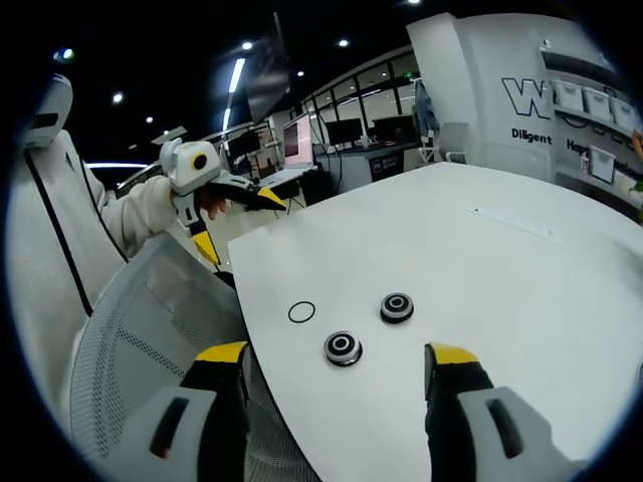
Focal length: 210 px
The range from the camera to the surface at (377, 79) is 3045 millimeters.
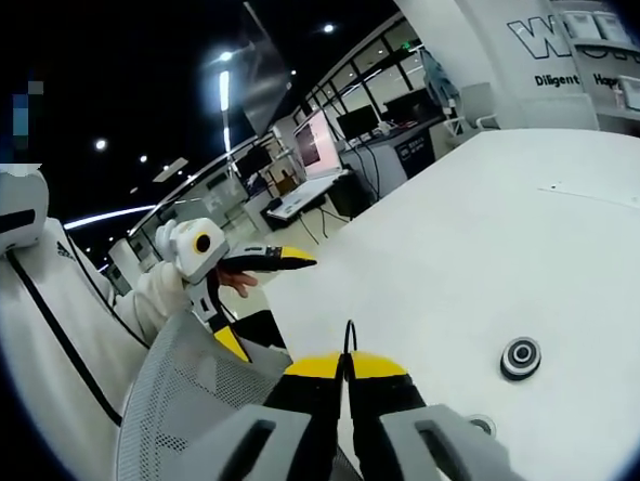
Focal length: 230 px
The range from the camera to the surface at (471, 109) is 1653 millimeters.
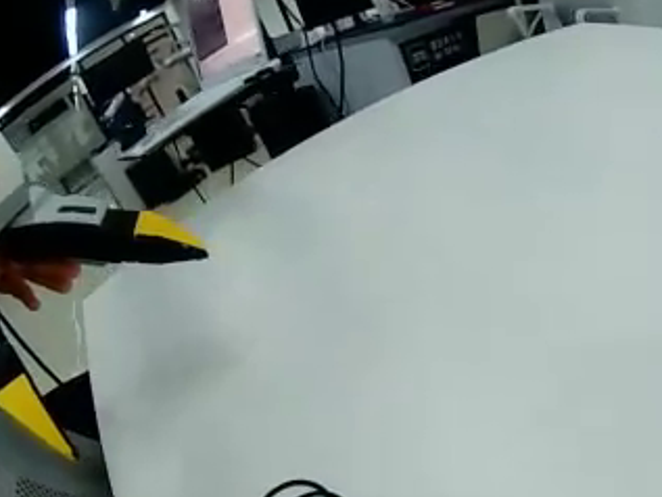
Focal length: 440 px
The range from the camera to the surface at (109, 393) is 308 millimeters.
